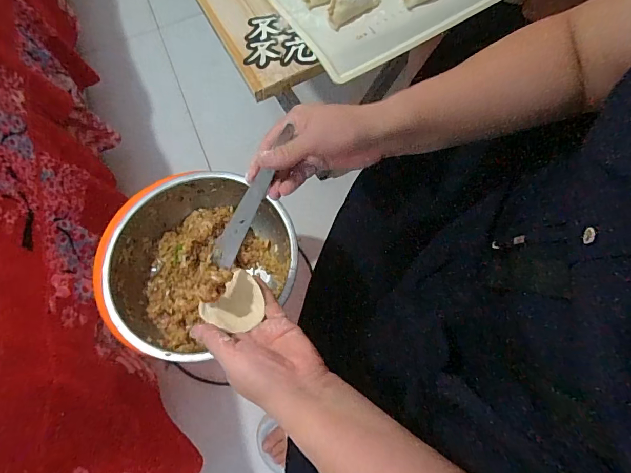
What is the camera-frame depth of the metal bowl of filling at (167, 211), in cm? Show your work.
Opposite edges: (92, 268), (297, 267)
Actual size across the line of sight ≈ 26.1 cm
Size in pixels = √((297 − 92)² + (268 − 267)²) = 205 px
Focal length ≈ 390 px
Distance from the camera = focal length × actual size / size in pixels = 390 × 26.1 / 205 = 49.7 cm
